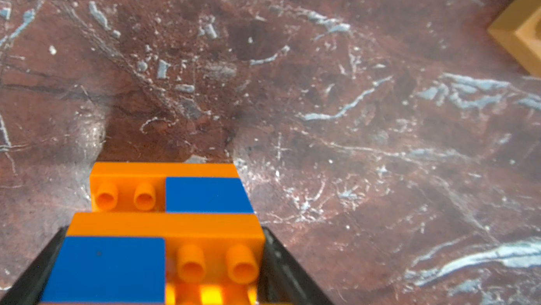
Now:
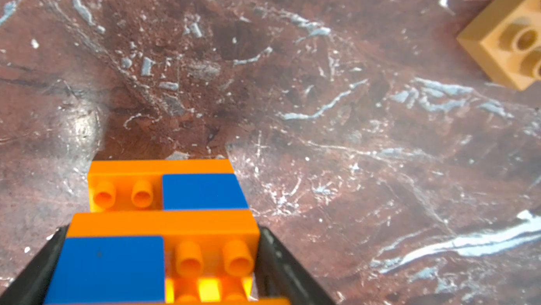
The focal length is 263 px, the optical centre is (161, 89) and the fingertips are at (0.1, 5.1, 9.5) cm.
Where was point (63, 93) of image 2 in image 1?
[80, 98]
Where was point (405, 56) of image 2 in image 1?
[432, 51]
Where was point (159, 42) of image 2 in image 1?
[174, 45]
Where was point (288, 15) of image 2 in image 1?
[305, 13]
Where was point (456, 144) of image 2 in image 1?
[494, 143]
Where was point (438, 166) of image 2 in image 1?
[475, 167]
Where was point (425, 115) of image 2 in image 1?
[457, 112]
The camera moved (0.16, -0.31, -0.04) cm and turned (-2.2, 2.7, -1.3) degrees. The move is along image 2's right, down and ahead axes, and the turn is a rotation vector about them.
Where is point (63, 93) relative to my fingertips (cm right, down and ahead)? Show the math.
In image 1: (80, 98)
Lens distortion: small
Without the rotation = (80, 98) rotated by (2.2, -2.7, 1.3) degrees = (66, 86)
Shift in y = 86 - 93 = -7 px, too small to triangulate
Depth ≈ 11.0 cm
Right of the camera = (x - centre x) * depth / focal length = (63 - 161) * 11.0 / 263 = -4.1 cm
Down from the camera = (y - centre y) * depth / focal length = (93 - 89) * 11.0 / 263 = 0.2 cm
From the fingertips = (right, down, depth) - fingertips = (-4.1, 0.2, 11.0) - (0.1, 5.1, 9.5) = (-4.2, -4.9, 1.5) cm
Is that point where the fingertips would close? no
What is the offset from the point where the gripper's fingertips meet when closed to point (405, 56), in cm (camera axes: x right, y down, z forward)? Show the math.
In image 1: (432, 51)
Lens distortion: small
Without the rotation = (432, 51) rotated by (2.2, -2.7, 1.3) degrees = (410, 48)
Shift in y = 48 - 56 = -8 px, too small to triangulate
Depth ≈ 10.9 cm
Right of the camera = (x - centre x) * depth / focal length = (405 - 161) * 10.9 / 263 = 10.1 cm
Down from the camera = (y - centre y) * depth / focal length = (56 - 89) * 10.9 / 263 = -1.4 cm
From the fingertips = (right, down, depth) - fingertips = (10.1, -1.4, 10.9) - (0.1, 5.1, 9.5) = (10.0, -6.5, 1.4) cm
Is that point where the fingertips would close? no
